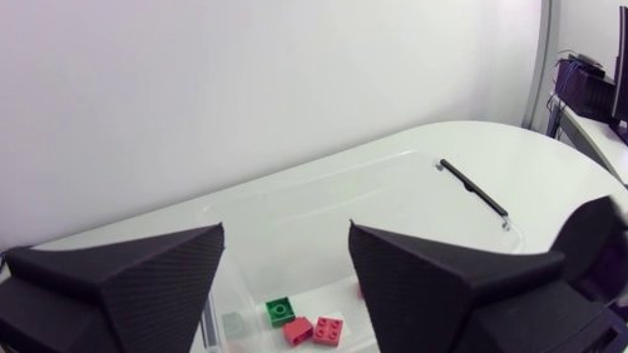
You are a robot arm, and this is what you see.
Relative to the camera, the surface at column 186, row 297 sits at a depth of seven centimetres.
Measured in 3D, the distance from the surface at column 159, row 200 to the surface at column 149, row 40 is thirty-two centimetres.
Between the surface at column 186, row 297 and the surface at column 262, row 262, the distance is twenty-six centimetres.
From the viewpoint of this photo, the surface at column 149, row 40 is thirty-six centimetres away.
